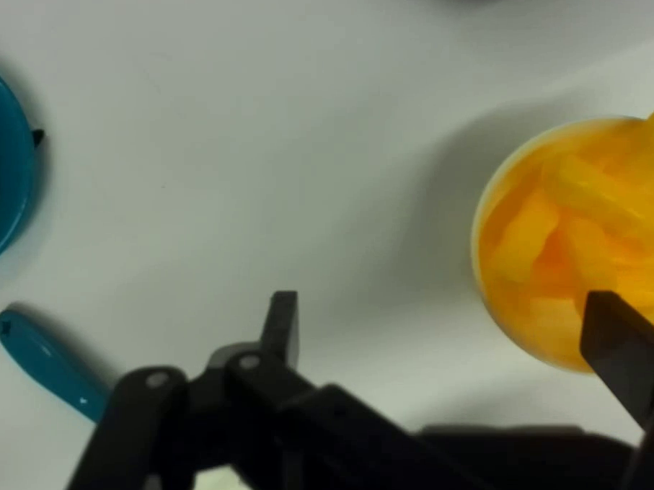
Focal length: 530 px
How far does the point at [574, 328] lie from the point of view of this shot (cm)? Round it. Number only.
17
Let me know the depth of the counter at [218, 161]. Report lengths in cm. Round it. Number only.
21
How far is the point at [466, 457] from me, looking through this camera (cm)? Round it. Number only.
9
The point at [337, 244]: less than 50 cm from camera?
Yes.
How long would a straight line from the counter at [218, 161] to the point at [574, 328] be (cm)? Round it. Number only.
14
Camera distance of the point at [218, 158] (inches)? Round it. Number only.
8
